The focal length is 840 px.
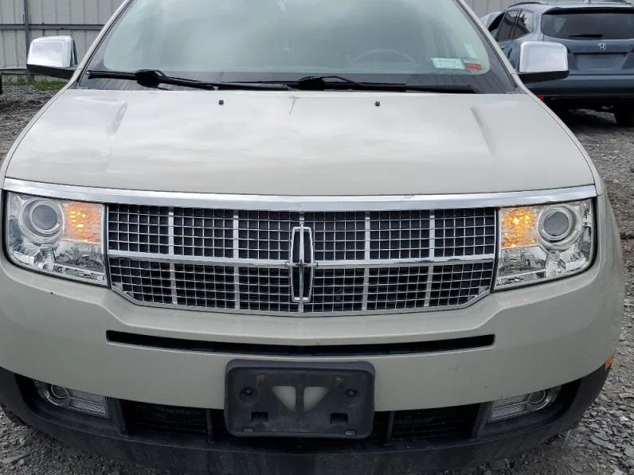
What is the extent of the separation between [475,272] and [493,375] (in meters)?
0.27

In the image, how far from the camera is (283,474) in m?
2.22

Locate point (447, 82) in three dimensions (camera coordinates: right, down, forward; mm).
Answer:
(475, -568, 3081)

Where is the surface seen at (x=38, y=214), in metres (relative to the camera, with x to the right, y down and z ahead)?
(-0.76, -0.06, 2.24)

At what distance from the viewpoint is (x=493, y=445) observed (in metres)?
2.29

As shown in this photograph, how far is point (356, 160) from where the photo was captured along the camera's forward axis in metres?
2.27

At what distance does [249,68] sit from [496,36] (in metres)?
9.91

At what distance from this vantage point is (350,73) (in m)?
3.12

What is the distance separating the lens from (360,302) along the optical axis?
7.12 ft

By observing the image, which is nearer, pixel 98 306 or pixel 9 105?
pixel 98 306

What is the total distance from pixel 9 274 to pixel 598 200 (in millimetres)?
1647

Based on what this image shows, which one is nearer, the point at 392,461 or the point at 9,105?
the point at 392,461

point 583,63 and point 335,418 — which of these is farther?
point 583,63

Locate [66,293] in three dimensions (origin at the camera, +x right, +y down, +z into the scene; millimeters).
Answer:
(-657, 146, 2166)

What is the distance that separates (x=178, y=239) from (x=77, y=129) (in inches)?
25.3

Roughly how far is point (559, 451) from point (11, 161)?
81.5 inches

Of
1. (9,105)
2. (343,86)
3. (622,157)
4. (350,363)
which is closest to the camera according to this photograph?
(350,363)

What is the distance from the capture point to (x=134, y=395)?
2147 millimetres

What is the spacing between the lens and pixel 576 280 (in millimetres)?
2297

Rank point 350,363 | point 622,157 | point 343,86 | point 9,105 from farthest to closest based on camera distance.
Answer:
point 9,105 → point 622,157 → point 343,86 → point 350,363

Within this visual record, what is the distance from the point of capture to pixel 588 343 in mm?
2316

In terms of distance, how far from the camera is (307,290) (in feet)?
7.01

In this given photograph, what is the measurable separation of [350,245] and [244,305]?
1.04 feet
